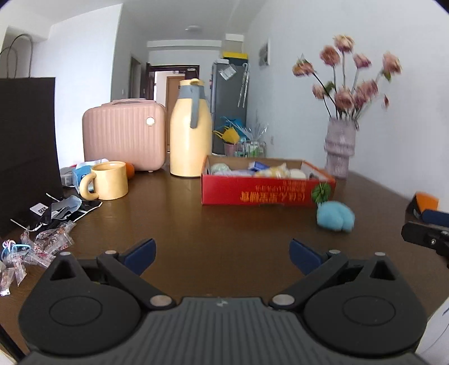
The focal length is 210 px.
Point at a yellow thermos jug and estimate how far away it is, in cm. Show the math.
Pixel: (191, 135)
Edge pixels: (169, 127), (211, 128)
Size in pixels = √((211 - 169)² + (128 - 127)²) = 42 px
Actual size ≈ 13.5 cm
Depth = focal length · actual size / size in pixels = 210 · 13.5 / 42 = 67.5 cm
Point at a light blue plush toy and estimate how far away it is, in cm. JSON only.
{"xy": [334, 218], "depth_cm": 36.9}
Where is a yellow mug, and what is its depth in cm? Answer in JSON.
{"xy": [109, 180], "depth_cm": 45.3}
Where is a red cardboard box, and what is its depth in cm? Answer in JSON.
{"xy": [267, 194], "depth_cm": 46.8}
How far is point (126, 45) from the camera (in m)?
2.56
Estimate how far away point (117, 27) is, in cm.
203.3
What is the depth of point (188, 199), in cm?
49.6
